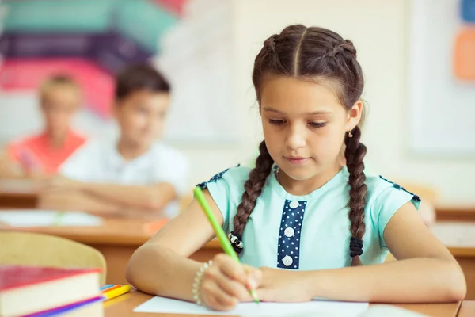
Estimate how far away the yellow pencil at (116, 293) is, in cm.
125.0
